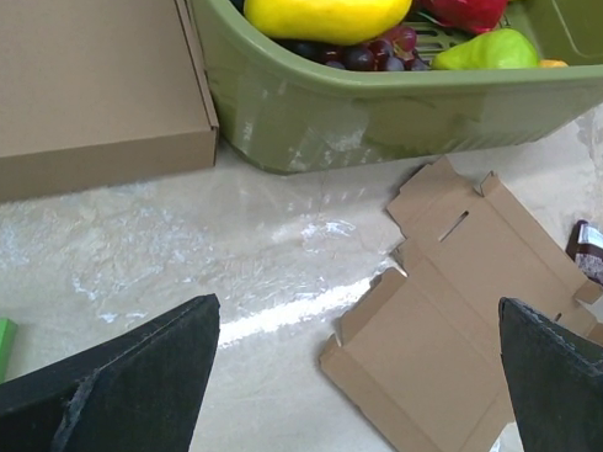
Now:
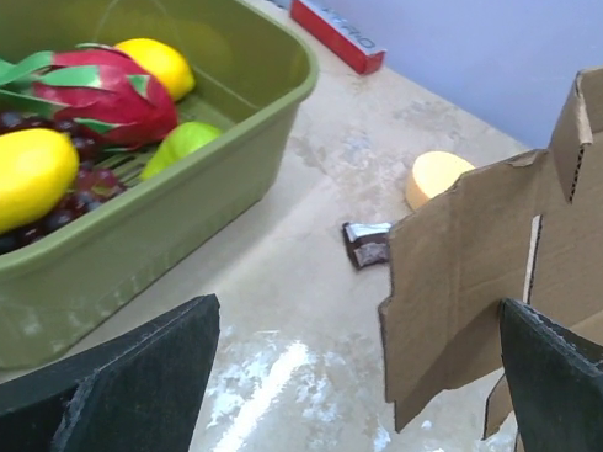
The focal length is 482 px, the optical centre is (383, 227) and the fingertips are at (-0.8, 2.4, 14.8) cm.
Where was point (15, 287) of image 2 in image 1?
[298, 96]
